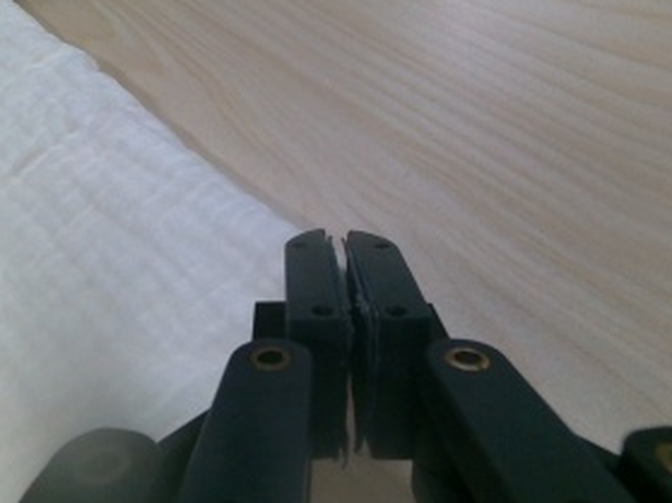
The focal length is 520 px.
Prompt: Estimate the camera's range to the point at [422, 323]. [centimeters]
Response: 7.5 cm

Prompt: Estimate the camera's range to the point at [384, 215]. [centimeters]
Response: 14.1 cm

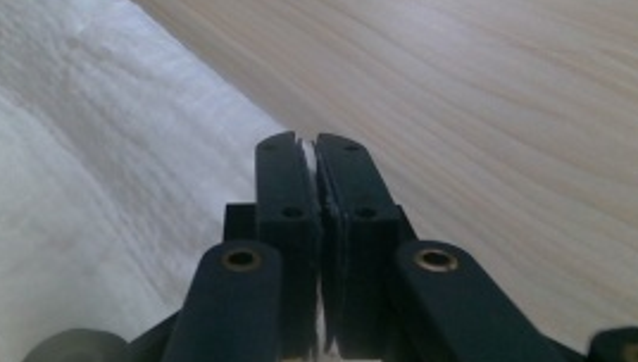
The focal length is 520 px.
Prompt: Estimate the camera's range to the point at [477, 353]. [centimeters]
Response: 5.6 cm

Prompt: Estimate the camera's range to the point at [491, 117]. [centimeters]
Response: 22.4 cm

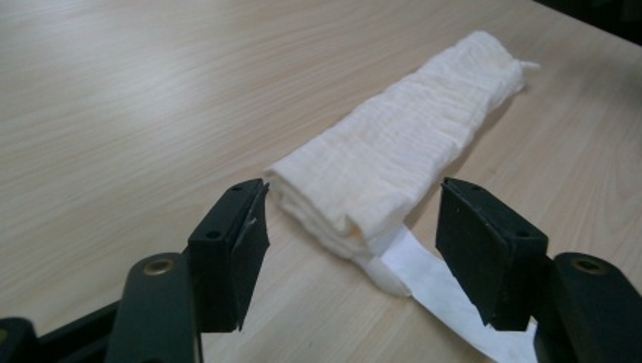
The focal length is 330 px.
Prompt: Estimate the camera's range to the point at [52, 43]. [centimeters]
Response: 25.2 cm

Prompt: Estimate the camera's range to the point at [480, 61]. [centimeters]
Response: 28.3 cm

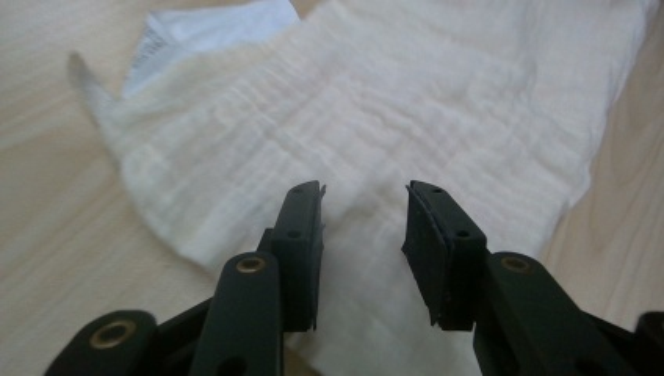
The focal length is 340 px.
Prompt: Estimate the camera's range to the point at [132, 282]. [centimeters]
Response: 10.1 cm

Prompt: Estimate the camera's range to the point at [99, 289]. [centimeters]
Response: 9.9 cm

